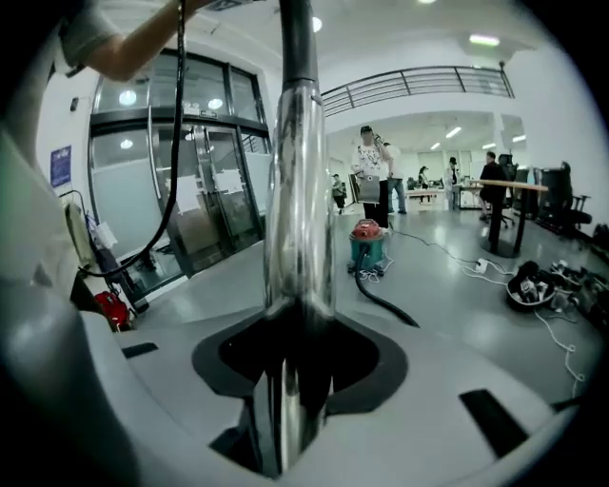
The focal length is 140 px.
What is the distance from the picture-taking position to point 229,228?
8.329ft

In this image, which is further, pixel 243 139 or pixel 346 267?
pixel 243 139

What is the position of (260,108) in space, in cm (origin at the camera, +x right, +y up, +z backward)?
(-106.9, 345.1, -298.6)

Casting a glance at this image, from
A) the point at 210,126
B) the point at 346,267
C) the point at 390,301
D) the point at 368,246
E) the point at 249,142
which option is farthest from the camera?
the point at 249,142

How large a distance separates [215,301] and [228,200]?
190.7cm

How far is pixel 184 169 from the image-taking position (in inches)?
70.27

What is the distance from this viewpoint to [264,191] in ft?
10.804

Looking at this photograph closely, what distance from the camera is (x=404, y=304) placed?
809 millimetres

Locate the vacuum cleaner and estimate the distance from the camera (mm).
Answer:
(366, 243), 1166 mm

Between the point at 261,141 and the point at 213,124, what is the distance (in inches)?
55.48

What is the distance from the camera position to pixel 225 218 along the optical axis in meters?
2.451

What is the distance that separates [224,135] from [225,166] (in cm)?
68.2

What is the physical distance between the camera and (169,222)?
166.3 cm

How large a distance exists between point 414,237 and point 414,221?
37.82 inches

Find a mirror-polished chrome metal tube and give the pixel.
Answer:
[297,190]

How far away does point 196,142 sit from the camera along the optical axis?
1.867m

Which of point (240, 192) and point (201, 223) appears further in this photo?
point (240, 192)

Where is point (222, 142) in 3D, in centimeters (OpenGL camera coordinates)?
(-150.7, 185.4, -226.7)

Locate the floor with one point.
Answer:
(448,275)

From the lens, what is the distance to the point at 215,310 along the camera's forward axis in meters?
1.133
